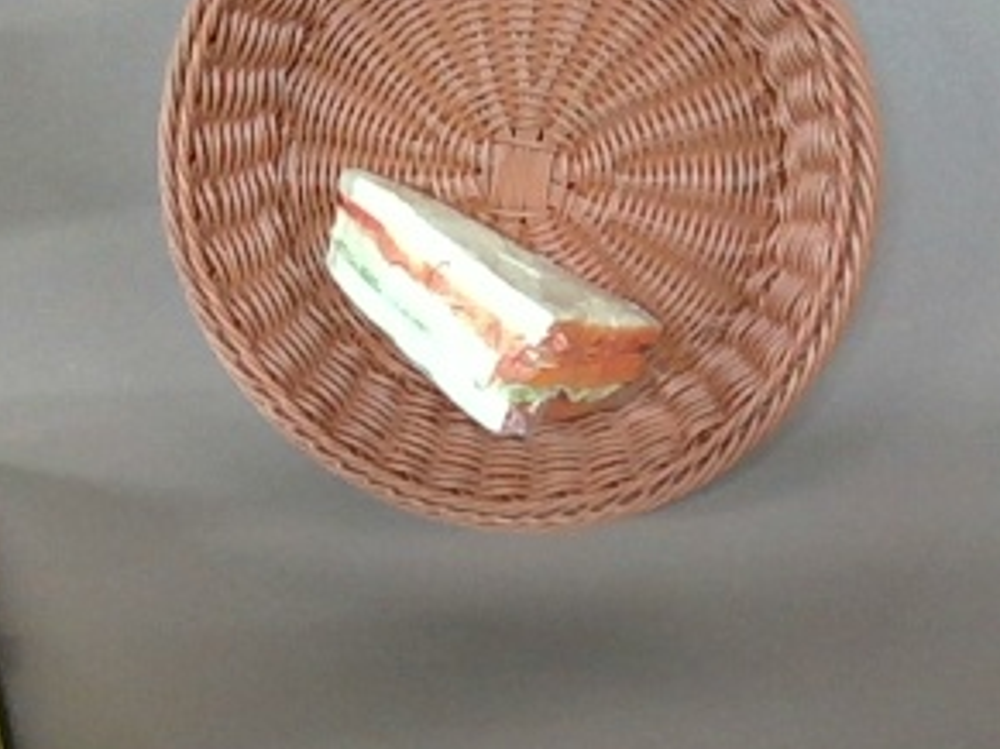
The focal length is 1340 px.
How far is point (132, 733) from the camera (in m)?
0.677
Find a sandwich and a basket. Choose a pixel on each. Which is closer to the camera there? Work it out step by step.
Sandwich: at (520, 338), depth ~ 48.9 cm
Basket: at (513, 1), depth ~ 55.9 cm
Depths: 48.9 < 55.9
Answer: sandwich
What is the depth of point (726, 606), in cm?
64.1
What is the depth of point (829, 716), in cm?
65.3
